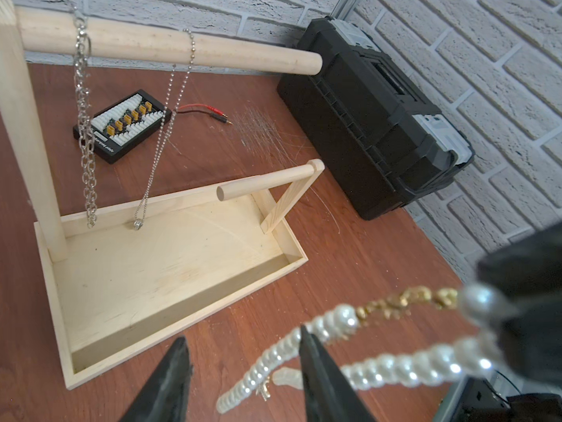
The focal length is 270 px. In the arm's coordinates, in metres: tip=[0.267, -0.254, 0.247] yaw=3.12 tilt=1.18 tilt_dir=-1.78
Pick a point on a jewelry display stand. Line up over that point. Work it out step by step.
Jewelry display stand: pixel (216, 246)
Spot straight below the gripper: (154, 393)
Offset right in the image ≈ 0.051 m
Offset up in the image ≈ 0.161 m
Image right, in the arm's axes = (cos(yaw), sin(yaw)) = (cos(3.12), sin(3.12)) = (-1.000, 0.022)
Image up, in the arm's axes = (-sin(yaw), cos(yaw)) = (-0.022, -1.000)
Move = offset right · image right + offset up · image up = 0.051 · (-1.000, 0.022) + 0.161 · (-0.022, -1.000) = (-0.055, -0.160) m
Goal = tip + move = (0.267, -0.254) + (-0.055, -0.160) = (0.212, -0.414) m
Distance to move = √((-0.055)² + (-0.160)²) = 0.169 m
Lined up to begin with (within 0.02 m)? 0.169 ≥ 0.02, so no
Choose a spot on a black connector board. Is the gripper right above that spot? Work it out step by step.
Black connector board: pixel (119, 135)
Spot straight below the gripper: (154, 393)
Offset right in the image ≈ -0.114 m
Offset up in the image ≈ 0.288 m
Image right, in the arm's axes = (cos(yaw), sin(yaw)) = (cos(3.12), sin(3.12)) = (-1.000, 0.022)
Image up, in the arm's axes = (-sin(yaw), cos(yaw)) = (-0.022, -1.000)
Move = offset right · image right + offset up · image up = -0.114 · (-1.000, 0.022) + 0.288 · (-0.022, -1.000) = (0.108, -0.291) m
Goal = tip + move = (0.267, -0.254) + (0.108, -0.291) = (0.375, -0.545) m
Distance to move = √(0.108² + (-0.291)²) = 0.310 m
Lined up (within 0.02 m)? 0.310 ≥ 0.02, so no
